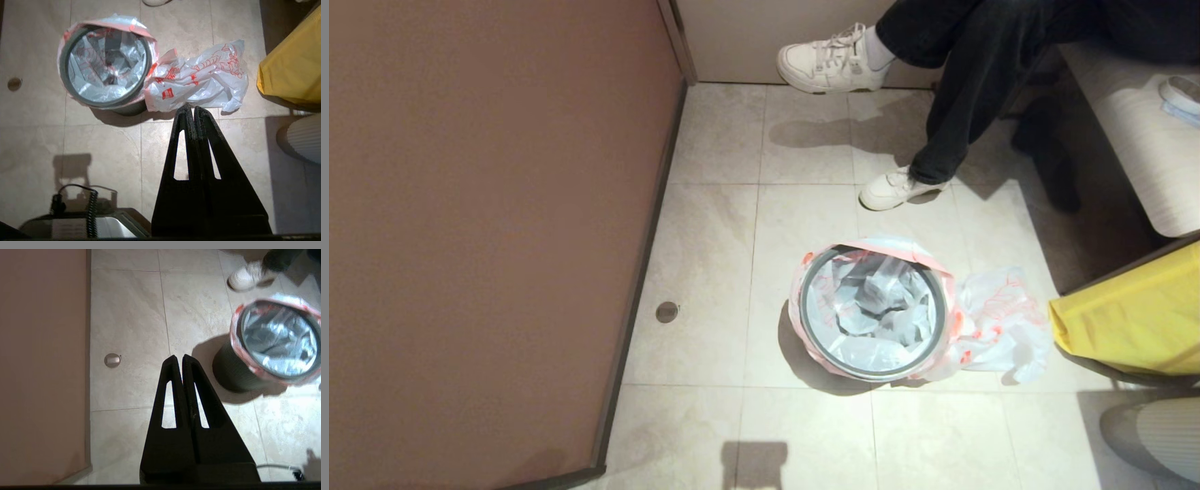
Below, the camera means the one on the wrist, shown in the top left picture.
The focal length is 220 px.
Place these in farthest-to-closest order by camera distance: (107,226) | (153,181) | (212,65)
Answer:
(153,181), (212,65), (107,226)

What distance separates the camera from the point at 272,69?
70.8cm

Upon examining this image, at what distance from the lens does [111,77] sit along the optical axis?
0.811 metres

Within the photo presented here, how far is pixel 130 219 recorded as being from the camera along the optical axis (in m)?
0.613

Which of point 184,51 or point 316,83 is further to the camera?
point 184,51

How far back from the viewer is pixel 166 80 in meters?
0.601

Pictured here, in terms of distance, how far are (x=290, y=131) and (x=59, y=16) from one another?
1.047 metres

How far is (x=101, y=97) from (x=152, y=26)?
1.517 feet

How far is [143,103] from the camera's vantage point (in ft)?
2.513

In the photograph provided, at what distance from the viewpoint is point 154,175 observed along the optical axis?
32.17 inches

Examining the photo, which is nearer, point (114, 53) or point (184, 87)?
point (184, 87)

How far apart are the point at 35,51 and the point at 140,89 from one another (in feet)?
2.089

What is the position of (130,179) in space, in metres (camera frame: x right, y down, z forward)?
(-0.110, 0.223, 0.824)

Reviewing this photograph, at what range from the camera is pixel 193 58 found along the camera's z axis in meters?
0.837

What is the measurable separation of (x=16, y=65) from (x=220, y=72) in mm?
851

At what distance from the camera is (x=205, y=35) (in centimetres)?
87.2

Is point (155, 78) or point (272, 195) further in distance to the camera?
point (272, 195)

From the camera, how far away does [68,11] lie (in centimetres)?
98.9

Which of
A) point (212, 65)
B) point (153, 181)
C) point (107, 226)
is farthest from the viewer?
point (153, 181)

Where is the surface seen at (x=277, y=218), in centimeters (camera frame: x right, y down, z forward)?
(41.9, 35.3, 74.2)

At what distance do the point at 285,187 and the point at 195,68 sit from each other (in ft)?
1.798

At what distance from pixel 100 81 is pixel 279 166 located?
709mm

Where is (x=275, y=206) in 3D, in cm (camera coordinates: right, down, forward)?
(41.7, 31.1, 75.1)
